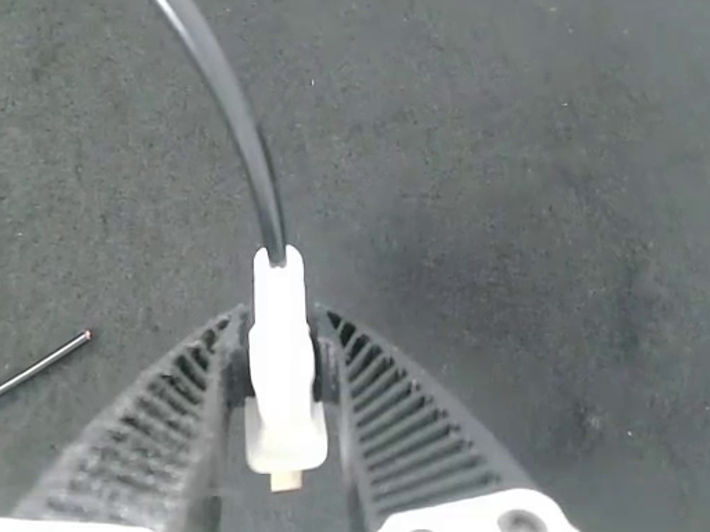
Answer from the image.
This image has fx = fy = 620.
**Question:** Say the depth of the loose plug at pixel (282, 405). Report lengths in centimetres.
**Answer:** 12.1 centimetres.

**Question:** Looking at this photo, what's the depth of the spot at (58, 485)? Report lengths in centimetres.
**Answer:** 8.6 centimetres.

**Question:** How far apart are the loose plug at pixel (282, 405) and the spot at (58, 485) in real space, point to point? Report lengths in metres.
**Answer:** 0.044 metres.

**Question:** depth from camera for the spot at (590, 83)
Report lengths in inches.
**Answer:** 9.6 inches.

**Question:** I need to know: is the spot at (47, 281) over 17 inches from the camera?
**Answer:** No.

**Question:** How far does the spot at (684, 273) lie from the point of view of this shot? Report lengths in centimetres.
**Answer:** 23.4 centimetres.

